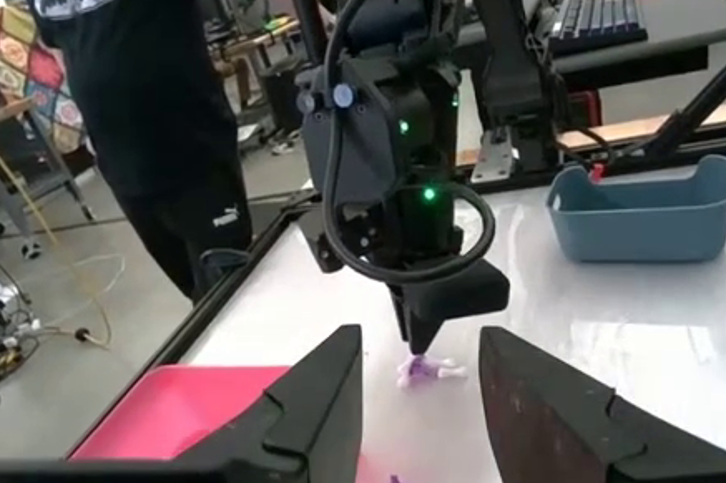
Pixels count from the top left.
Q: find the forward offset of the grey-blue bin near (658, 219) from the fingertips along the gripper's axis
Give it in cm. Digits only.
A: 33.5
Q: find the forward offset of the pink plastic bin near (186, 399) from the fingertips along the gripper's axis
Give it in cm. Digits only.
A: 28.1
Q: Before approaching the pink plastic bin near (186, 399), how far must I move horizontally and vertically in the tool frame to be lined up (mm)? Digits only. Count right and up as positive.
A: (-166, -209)
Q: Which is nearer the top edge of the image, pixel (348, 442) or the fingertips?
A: the fingertips
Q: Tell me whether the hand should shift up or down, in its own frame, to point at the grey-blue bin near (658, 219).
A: down
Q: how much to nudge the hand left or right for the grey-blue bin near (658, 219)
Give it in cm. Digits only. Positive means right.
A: 22.7
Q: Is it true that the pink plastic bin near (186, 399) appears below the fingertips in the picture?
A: yes
